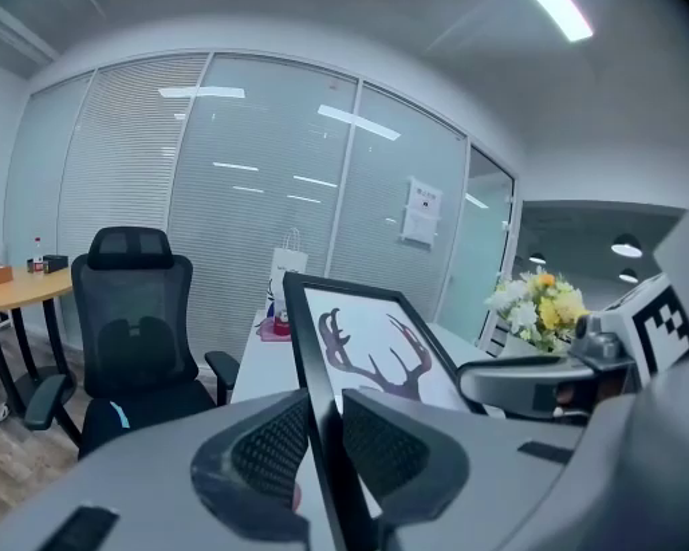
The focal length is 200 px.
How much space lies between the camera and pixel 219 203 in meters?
1.121

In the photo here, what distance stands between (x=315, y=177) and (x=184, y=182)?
0.880 metres

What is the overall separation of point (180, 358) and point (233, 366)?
1.166ft

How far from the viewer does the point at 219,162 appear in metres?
1.072

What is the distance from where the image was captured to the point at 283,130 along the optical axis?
1161 millimetres

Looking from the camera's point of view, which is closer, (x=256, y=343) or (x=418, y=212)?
(x=256, y=343)

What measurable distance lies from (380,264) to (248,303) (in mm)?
997

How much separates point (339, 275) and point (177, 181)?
129.3 cm

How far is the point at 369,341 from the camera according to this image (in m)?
0.149

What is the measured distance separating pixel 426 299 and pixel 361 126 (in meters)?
1.492

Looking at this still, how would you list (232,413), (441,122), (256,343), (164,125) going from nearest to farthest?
(232,413)
(256,343)
(164,125)
(441,122)

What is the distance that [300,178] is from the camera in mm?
1254

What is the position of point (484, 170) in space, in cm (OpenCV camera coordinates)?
(152.5, -113.2, 185.8)

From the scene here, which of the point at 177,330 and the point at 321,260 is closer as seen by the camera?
the point at 177,330

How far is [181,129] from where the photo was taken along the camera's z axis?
0.934 metres

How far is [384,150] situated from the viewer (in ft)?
4.570

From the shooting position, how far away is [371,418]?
0.078 m

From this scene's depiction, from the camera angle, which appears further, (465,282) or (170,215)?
(465,282)

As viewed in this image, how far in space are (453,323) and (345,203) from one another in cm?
161.6

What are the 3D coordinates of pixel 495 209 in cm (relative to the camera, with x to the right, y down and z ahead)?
(170.7, -74.9, 198.7)

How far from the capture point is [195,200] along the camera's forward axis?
3.494 ft

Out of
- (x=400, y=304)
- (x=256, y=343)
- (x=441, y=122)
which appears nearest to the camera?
(x=400, y=304)

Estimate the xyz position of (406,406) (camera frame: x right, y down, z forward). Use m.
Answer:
(0.030, 0.060, 0.081)
